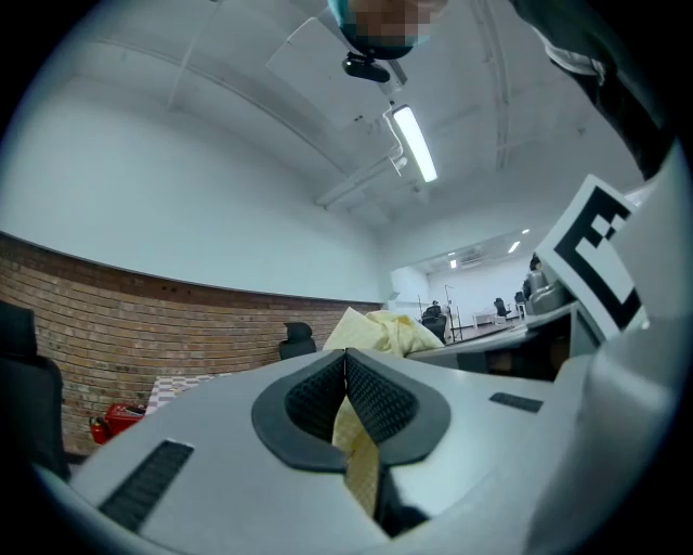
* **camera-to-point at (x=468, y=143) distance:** 161 centimetres
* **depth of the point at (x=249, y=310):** 124 centimetres
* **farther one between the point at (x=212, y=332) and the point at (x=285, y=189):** The point at (x=285, y=189)
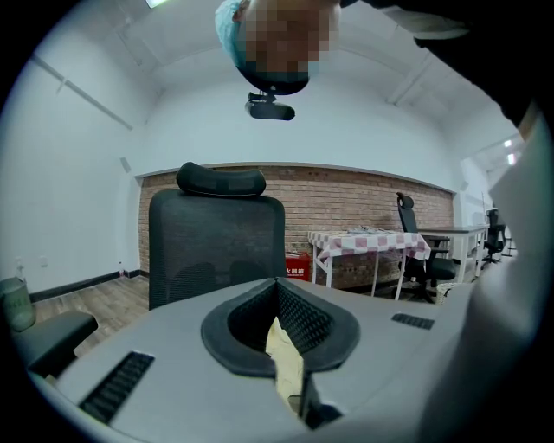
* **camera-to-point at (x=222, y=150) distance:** 115 centimetres
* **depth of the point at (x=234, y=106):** 116 centimetres
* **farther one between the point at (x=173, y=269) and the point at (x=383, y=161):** The point at (x=383, y=161)
